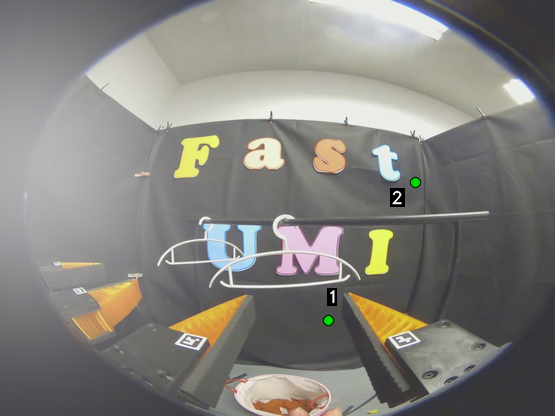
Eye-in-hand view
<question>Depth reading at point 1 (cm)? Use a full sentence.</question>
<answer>The z-distance from the camera to point 1 is 82.2 cm.</answer>
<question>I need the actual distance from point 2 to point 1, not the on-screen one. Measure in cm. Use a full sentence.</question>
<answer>The distance separating point 2 and point 1 is roughly 121.4 cm.</answer>
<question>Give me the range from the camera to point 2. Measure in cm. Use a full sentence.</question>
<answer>The range from the camera to point 2 is 107.7 cm.</answer>
